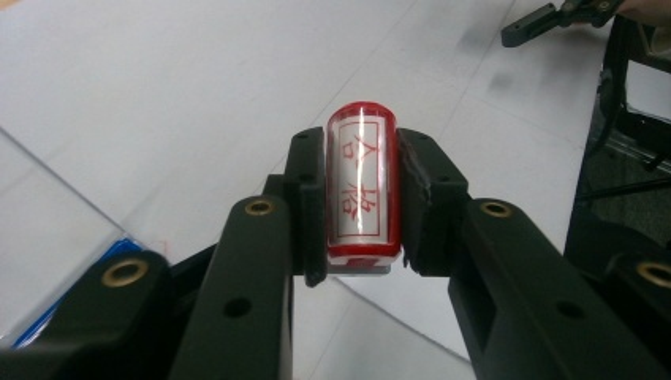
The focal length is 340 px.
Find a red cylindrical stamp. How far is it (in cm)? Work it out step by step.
Position in the image: (361, 160)
Opposite edges: (363, 102), (363, 266)
Size in pixels = 266 - 102 = 164 px
True size ≈ 5.0 cm
Depth = focal length × true size / size in pixels = 340 × 5.0 / 164 = 10.4 cm
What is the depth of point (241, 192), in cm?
23.1
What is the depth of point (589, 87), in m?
0.326
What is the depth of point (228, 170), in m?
0.239
